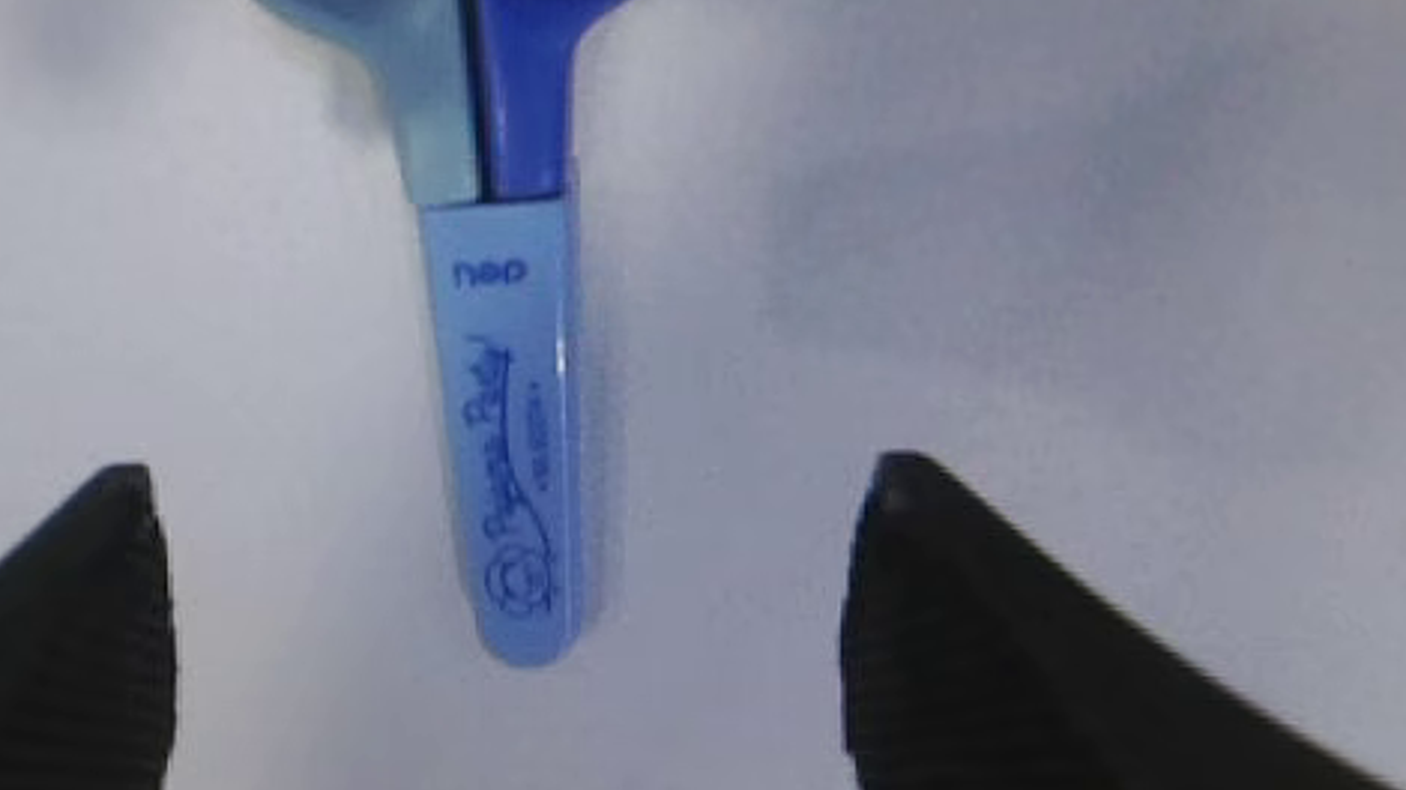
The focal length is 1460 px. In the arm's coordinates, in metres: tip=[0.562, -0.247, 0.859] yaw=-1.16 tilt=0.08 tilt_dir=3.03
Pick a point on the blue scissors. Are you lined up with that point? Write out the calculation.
Blue scissors: at (480, 178)
Going straight down, the gripper lands at: (510, 185)
Gap right in the image ~ -0.004 m
Gap up in the image ~ 0.001 m
Image right, in the arm's axes = (cos(yaw), sin(yaw)) = (cos(-1.16), sin(-1.16)) = (0.399, -0.917)
Image up, in the arm's axes = (-sin(yaw), cos(yaw)) = (0.917, 0.399)
Move = gap right * image right + gap up * image up = -0.004 * (0.399, -0.917) + 0.001 * (0.917, 0.399) = (-0.001, 0.004) m
New position = tip + move = (0.562, -0.247) + (-0.001, 0.004) = (0.561, -0.243) m
Distance to move = sqrt((-0.001)**2 + 0.004**2) = 0.004 m
Lined up (within 0.02 m)? 0.004 < 0.02, so yes
